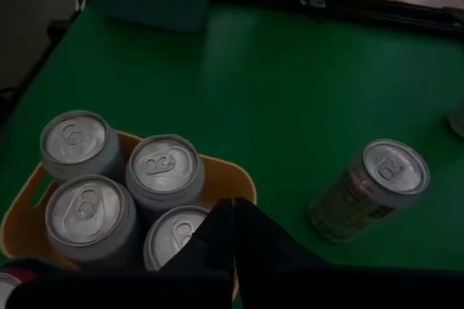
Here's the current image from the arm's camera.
> Can you estimate how long the silver-topped soda can near [383, 184] is, in mm? A rough figure will do.
The overall length of the silver-topped soda can near [383, 184] works out to 124 mm.
> Which of the silver can near [172, 229] and the silver-topped soda can near [383, 184] is at the front, depth-wise?
Comparing how far the silver can near [172, 229] and the silver-topped soda can near [383, 184] are from the camera, the nearer is the silver can.
> Length of the straight line joining the silver can near [172, 229] and the silver-topped soda can near [383, 184], in mm? A rough figure will do.
Between the silver can near [172, 229] and the silver-topped soda can near [383, 184], the distance is 174 mm.
